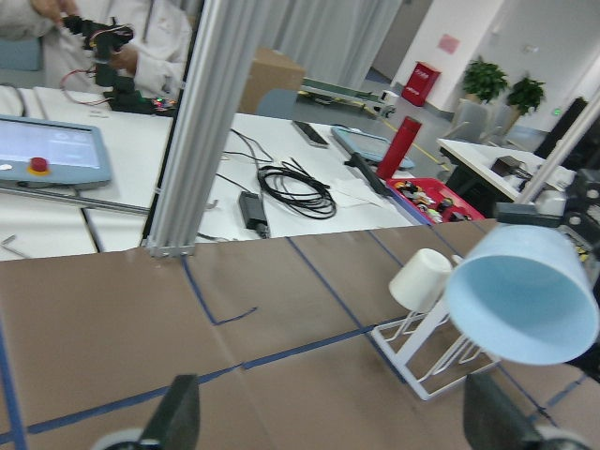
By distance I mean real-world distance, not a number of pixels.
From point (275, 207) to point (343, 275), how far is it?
286 millimetres

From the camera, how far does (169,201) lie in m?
0.586

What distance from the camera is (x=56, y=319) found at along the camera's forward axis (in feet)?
1.615

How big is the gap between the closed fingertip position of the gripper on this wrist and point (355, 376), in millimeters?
473

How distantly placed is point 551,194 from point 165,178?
46.4 cm

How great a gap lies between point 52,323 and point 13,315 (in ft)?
0.133

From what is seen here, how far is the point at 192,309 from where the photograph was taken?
22.78 inches

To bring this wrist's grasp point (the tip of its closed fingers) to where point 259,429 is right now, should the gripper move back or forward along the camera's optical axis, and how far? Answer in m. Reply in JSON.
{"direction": "forward", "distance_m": 0.328}

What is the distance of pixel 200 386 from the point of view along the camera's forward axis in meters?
0.500

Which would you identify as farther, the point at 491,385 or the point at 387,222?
the point at 387,222

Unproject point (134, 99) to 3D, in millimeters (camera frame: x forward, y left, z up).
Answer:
(1060, 415, 305)

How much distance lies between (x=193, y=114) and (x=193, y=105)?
0.038 ft

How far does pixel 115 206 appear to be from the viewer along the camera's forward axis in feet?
2.478

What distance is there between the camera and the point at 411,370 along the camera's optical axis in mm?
652

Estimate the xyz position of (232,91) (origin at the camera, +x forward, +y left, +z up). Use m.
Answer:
(0.521, 0.086, 0.160)

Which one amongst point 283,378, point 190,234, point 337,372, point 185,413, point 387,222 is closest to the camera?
point 185,413

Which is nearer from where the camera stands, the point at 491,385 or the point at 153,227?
the point at 491,385

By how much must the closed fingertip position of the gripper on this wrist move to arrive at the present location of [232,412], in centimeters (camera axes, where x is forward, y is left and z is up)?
(33.0, 9.3, -15.5)

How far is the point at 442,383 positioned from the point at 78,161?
72.9 centimetres

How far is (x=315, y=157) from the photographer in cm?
127.3

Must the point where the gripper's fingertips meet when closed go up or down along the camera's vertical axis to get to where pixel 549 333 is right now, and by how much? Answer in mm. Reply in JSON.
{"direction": "down", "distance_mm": 34}

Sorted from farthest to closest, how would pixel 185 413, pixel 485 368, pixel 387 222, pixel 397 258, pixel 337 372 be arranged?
pixel 387 222
pixel 397 258
pixel 485 368
pixel 337 372
pixel 185 413

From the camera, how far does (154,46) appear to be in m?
1.216

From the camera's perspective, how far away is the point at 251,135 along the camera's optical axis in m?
1.215

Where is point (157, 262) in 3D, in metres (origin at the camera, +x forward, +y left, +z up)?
(0.616, 0.208, -0.055)

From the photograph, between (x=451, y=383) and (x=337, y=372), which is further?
(x=451, y=383)

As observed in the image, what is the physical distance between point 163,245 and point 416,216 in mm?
770
